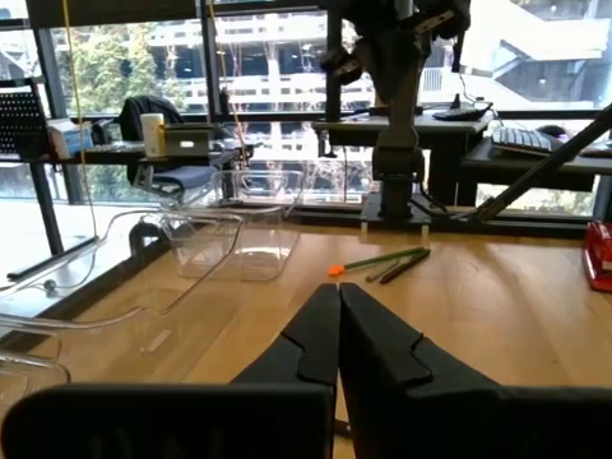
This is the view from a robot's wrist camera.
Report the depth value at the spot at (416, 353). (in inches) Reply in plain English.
The estimated depth of the spot at (416, 353) from the camera is 2.6 inches.

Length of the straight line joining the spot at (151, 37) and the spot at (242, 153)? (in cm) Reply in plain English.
The estimated distance from the spot at (242, 153) to the spot at (151, 37) is 161.3 centimetres.

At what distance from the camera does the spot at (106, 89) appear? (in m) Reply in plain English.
Measured from the camera, the spot at (106, 89) is 3.483 metres away.

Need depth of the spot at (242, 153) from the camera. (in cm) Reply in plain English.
The spot at (242, 153) sits 239.7 centimetres from the camera.

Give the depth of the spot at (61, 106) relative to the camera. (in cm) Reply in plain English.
Looking through the camera, the spot at (61, 106) is about 365.0 centimetres away.

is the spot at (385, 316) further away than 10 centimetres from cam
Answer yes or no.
no

